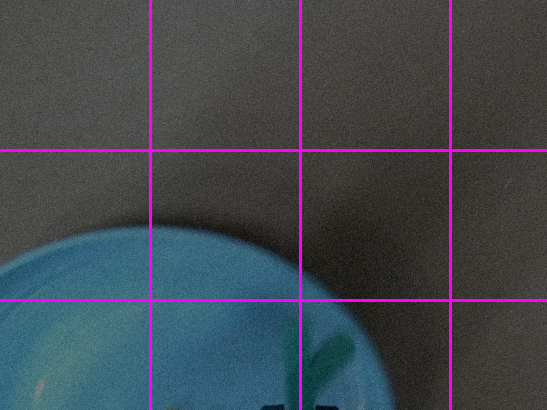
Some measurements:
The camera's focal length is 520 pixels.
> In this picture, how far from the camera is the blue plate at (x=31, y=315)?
8.7 in.
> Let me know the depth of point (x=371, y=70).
8.3 in.
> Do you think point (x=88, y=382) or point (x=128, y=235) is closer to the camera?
Point (x=128, y=235).
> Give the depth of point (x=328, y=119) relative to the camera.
8.4 in.
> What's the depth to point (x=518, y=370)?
9.4 in.
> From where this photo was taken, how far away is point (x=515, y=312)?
9.1 in.
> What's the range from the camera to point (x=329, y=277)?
8.9 in.
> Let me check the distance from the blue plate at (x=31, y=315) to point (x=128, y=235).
2.3 in.
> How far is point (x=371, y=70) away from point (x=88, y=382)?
7.0 in.
